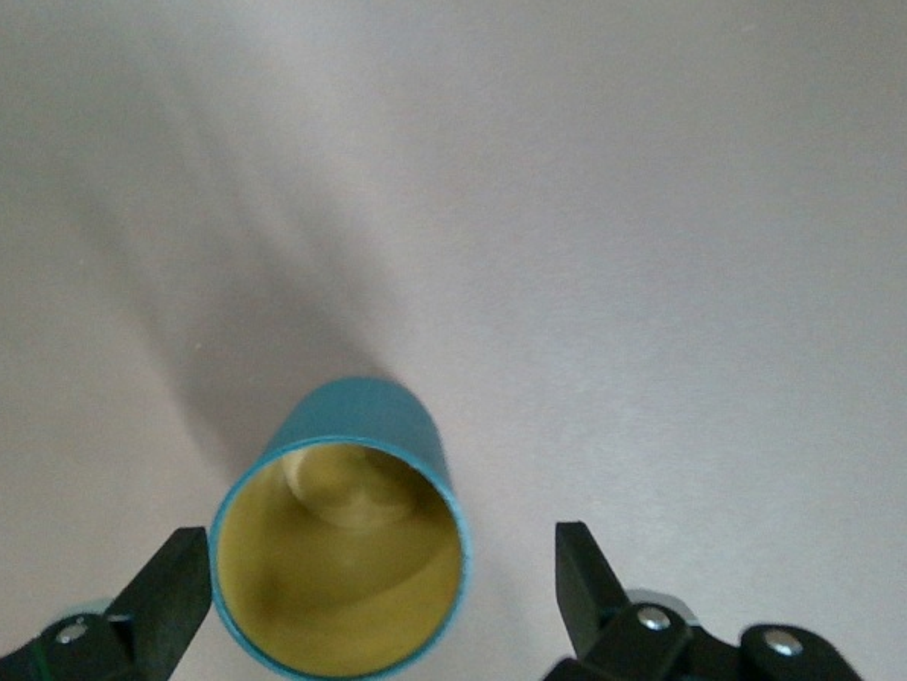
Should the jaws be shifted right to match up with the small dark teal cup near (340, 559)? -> No
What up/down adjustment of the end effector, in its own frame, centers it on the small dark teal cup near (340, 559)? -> 2.1 in down
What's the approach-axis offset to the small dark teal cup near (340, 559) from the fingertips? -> Approximately 3.2 in
